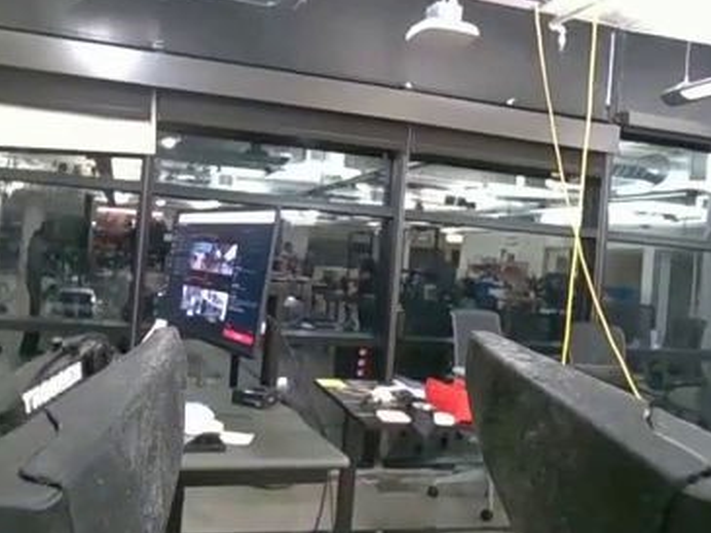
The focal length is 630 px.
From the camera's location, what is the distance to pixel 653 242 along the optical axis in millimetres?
4802

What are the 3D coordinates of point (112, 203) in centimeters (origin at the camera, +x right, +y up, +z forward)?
(-134.0, 34.7, 332.6)

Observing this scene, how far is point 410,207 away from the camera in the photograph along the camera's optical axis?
12.334 feet

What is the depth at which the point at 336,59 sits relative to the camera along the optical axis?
11.465ft

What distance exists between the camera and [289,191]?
11.706ft

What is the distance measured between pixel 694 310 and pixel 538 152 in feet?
6.468

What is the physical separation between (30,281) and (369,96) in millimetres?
2112

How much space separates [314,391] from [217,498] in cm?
95.3

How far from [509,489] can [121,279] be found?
3.507m

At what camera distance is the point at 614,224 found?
4.685 m

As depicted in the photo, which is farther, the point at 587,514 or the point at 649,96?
the point at 649,96

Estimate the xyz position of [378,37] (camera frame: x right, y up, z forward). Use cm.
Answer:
(12.3, 129.7, 357.6)

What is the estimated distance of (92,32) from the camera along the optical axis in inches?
120.39

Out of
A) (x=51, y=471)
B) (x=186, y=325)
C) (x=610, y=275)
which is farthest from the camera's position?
(x=610, y=275)

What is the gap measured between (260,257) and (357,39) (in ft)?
8.450

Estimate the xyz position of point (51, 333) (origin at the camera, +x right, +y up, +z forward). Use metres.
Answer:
(-1.634, -0.364, 3.228)

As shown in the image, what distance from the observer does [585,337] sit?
3.571 metres

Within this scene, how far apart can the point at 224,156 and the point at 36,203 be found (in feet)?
3.457

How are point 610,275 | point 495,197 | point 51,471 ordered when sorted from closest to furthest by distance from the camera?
point 51,471 < point 495,197 < point 610,275

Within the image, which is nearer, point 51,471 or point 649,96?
point 51,471

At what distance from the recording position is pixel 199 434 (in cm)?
130.5

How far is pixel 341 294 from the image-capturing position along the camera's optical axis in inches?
144.07

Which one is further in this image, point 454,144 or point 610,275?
point 610,275
